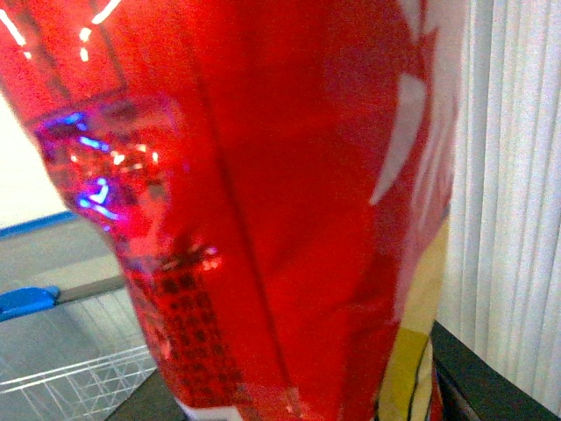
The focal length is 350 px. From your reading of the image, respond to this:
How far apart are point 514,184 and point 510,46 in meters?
0.164

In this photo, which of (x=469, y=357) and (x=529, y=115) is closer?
(x=469, y=357)

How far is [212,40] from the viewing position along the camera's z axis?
0.182 ft

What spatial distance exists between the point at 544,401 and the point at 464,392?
657 mm

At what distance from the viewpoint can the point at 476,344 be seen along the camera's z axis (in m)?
0.617

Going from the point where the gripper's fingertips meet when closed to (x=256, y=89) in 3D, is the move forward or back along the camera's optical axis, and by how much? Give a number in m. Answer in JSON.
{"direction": "back", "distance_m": 0.043}

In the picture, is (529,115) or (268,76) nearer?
(268,76)

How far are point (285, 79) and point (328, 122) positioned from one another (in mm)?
10

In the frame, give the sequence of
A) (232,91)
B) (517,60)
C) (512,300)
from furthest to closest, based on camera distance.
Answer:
1. (512,300)
2. (517,60)
3. (232,91)

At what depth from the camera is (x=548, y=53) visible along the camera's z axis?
0.361 meters

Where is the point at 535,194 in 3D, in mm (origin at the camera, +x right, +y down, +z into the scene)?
(310, -25, 422)

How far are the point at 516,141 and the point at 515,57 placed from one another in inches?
3.76

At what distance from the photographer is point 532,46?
14.48 inches

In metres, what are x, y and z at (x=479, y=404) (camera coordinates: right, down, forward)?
(0.035, 0.033, 0.061)

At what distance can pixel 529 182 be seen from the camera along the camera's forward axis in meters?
0.423

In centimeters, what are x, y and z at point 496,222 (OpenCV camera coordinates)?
(30.0, 1.0, 48.1)

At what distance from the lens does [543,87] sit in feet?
1.227

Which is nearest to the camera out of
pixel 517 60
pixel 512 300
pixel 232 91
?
pixel 232 91

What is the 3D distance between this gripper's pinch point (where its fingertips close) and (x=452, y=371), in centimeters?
4.2

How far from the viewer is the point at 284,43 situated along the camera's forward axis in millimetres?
57

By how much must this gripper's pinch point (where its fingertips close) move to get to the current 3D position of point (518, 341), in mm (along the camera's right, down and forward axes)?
(358, 173, 431)

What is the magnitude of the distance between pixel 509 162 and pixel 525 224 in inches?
3.27

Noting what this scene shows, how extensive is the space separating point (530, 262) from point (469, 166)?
0.151 metres

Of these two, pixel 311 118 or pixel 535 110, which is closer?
pixel 311 118

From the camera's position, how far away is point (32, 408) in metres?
0.623

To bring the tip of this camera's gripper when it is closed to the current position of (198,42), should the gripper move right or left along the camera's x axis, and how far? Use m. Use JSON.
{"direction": "left", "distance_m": 0.021}

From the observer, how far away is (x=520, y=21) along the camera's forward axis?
37.0cm
